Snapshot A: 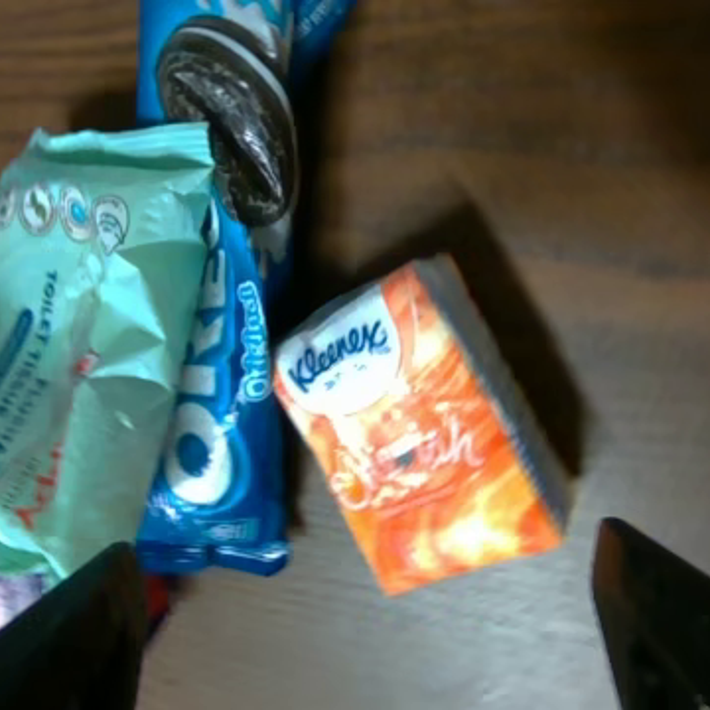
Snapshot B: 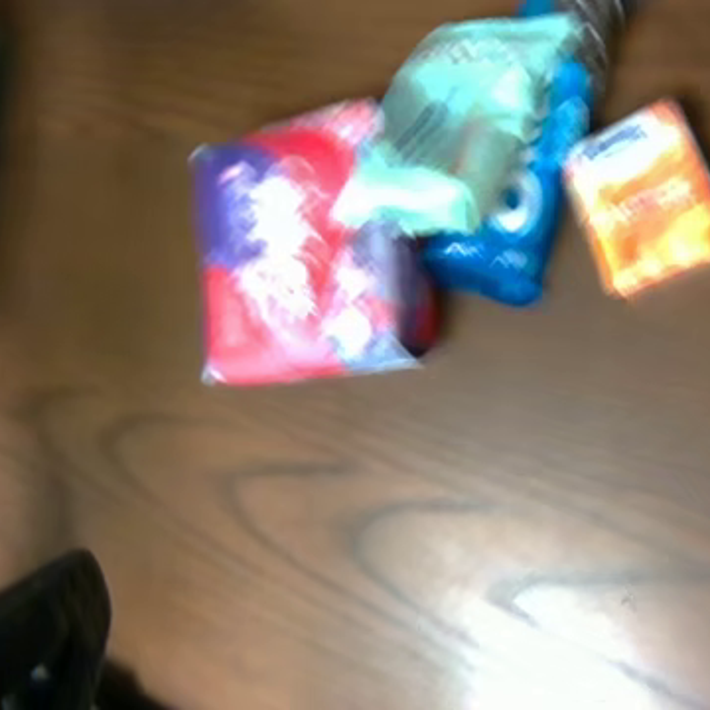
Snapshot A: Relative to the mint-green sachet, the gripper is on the right.
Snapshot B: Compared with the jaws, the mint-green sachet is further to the right in the image.
